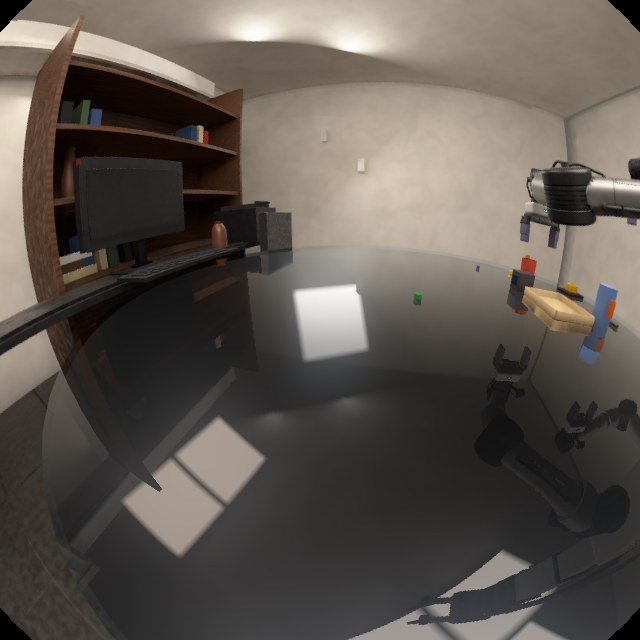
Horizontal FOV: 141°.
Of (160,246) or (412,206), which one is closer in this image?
(160,246)

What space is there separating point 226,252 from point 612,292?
1.741 metres

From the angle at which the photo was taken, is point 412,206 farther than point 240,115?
Yes

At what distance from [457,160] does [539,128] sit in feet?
5.620

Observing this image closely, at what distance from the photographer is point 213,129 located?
2200mm

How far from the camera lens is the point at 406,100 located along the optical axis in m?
2.680

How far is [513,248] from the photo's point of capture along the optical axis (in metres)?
3.087

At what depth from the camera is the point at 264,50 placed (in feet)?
5.968

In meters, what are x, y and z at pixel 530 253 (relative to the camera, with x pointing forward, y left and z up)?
(3.014, -3.279, 1.036)

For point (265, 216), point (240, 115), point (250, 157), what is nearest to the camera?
point (265, 216)

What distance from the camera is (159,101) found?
1308 mm

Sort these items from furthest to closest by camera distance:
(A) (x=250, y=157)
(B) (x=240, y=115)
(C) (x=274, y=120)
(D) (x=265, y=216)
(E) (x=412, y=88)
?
(A) (x=250, y=157) > (C) (x=274, y=120) > (E) (x=412, y=88) > (B) (x=240, y=115) > (D) (x=265, y=216)

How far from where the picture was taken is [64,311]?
71.8 centimetres

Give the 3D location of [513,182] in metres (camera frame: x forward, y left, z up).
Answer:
(2.705, -2.867, 2.037)

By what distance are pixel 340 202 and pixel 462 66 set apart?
275.8 cm

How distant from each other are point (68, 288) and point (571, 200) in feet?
6.238

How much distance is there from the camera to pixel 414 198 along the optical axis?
10.763 feet

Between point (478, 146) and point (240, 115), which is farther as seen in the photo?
point (478, 146)

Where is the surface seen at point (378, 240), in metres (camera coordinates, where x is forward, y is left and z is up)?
(3.670, -0.870, 1.183)

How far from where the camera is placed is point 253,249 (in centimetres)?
425.8

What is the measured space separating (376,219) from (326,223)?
76.3 centimetres

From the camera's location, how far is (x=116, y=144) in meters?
1.137

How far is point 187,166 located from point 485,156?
395.7cm
